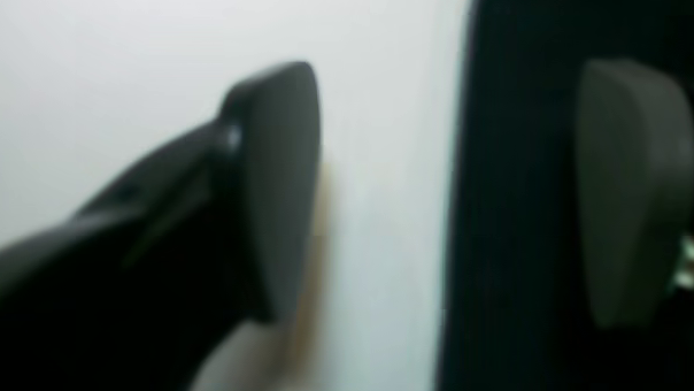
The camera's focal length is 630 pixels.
### Let me know the depth of pixel column 547, row 198. Tell me briefly.
The depth is 13.4 cm.

### How far is pixel column 647, row 2 from me, looking through this camera? Tell me briefly.
Around 13.8 cm.

### the depth at pixel column 245, row 383? Tell me briefly.
It's roughly 14.5 cm from the lens.

### How far away from the viewer does pixel column 36, row 96 sit? Tell me briefly.
13.8 cm from the camera.

